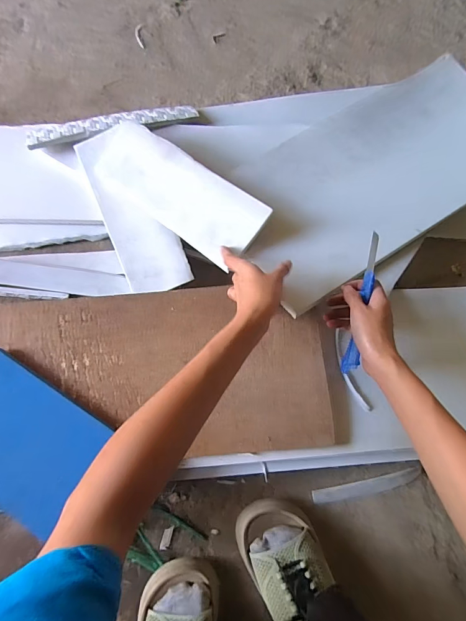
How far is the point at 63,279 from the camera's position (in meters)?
0.568

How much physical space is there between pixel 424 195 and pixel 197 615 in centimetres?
67.6

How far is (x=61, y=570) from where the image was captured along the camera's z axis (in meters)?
0.195

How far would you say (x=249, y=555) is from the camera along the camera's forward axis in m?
0.466

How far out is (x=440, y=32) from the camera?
0.690 meters

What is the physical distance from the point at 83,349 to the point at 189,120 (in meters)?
0.426

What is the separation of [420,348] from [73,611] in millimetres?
497

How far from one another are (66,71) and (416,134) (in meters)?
0.662

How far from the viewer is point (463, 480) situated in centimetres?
28.7

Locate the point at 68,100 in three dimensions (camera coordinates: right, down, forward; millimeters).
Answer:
(-311, -399, 656)

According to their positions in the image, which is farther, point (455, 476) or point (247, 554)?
point (247, 554)

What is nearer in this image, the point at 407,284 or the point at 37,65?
the point at 407,284

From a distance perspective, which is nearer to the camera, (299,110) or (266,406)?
(266,406)

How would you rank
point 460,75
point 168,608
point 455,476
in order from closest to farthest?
point 455,476, point 168,608, point 460,75

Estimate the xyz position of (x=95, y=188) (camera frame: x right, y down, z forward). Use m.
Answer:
(-0.223, -0.198, 0.562)

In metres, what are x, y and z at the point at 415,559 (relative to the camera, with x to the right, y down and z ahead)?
(0.264, 0.361, 0.501)

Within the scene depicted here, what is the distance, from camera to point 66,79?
66.8 centimetres

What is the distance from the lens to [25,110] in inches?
25.70

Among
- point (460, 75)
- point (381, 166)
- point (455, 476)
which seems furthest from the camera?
point (460, 75)

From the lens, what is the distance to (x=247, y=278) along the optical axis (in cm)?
39.6

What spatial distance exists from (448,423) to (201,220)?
0.386 m

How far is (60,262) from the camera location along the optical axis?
1.879 feet

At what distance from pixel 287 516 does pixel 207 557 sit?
0.130 m
